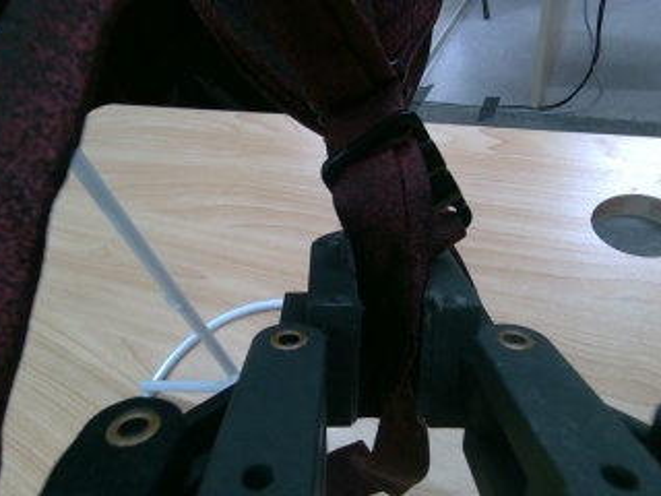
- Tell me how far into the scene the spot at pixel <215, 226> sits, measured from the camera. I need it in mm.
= 334
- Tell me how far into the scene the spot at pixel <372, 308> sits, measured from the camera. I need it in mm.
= 88
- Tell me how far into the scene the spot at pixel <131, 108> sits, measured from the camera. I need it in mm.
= 513
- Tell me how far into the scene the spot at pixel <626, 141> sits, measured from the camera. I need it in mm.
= 296
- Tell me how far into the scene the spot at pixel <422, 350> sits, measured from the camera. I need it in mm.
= 79
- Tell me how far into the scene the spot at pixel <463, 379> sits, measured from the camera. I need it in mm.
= 76
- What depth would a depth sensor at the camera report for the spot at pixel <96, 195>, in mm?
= 136
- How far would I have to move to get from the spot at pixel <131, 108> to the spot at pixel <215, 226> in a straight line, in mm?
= 269
